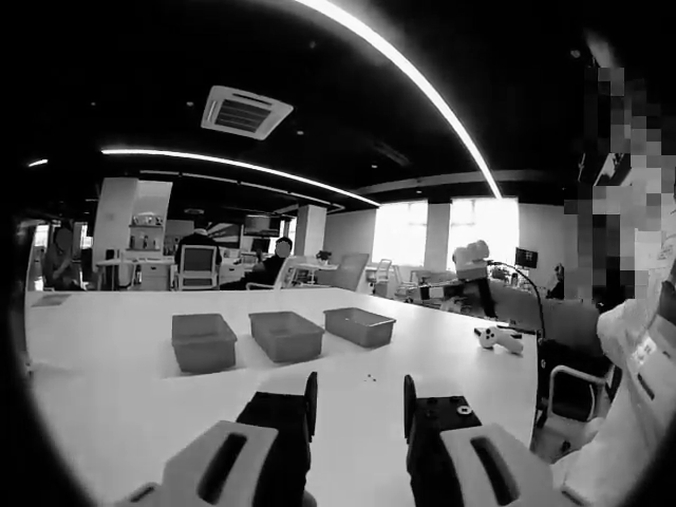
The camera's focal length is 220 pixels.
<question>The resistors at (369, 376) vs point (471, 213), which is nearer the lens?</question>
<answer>The resistors at (369, 376).</answer>
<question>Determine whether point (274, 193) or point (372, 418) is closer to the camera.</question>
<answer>Point (372, 418) is nearer the lens.</answer>
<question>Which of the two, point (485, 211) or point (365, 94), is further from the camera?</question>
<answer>It's point (485, 211).</answer>
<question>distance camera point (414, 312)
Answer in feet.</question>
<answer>Close to 3.1 ft.</answer>
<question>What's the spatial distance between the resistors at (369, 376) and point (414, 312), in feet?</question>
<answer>Somewhere around 2.0 ft.</answer>
